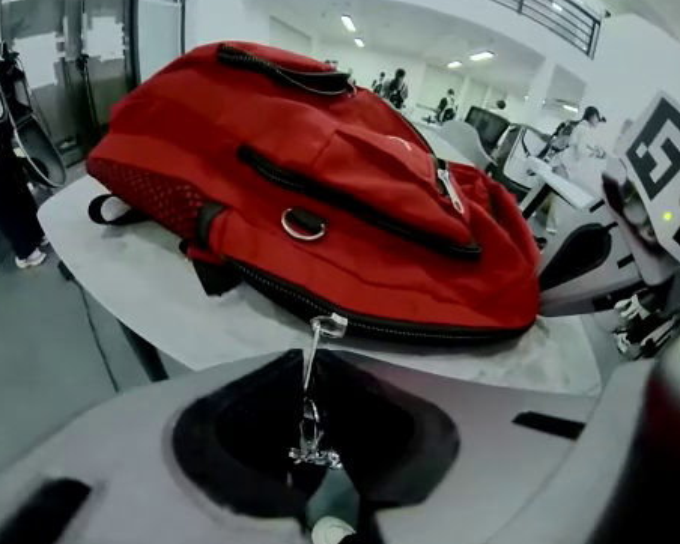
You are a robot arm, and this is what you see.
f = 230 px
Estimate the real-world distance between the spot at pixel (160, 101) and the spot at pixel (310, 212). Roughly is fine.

136 millimetres

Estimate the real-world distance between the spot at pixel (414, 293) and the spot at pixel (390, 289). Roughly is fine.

17 millimetres

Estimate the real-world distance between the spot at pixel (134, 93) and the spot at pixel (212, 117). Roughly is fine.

81 millimetres

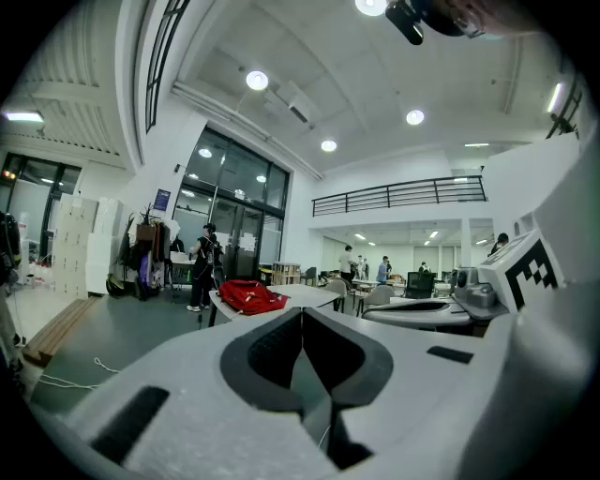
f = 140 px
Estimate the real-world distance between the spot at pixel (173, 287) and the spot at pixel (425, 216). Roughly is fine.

6387 millimetres

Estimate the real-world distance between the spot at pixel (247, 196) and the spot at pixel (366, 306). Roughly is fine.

4022 millimetres

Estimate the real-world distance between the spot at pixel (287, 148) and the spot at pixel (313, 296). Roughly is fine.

4695 millimetres

